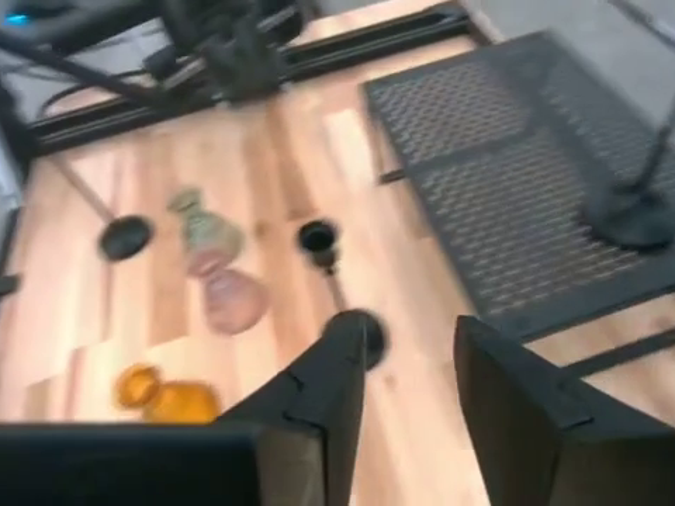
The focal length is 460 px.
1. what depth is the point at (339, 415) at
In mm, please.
Approximately 69 millimeters.
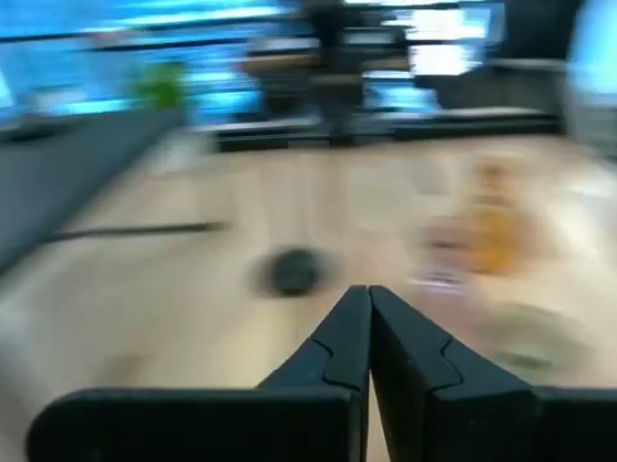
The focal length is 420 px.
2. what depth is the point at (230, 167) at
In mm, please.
Approximately 664 millimeters.
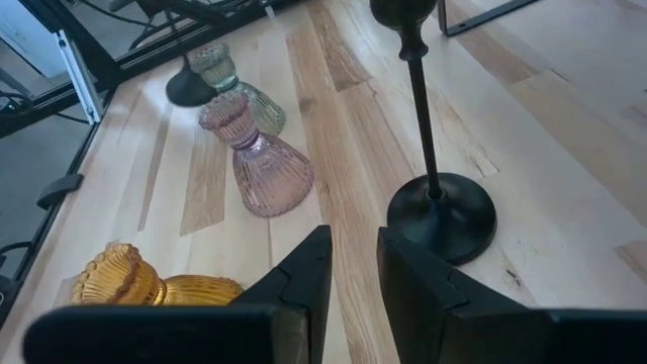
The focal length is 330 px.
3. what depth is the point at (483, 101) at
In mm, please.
Approximately 274 millimeters.
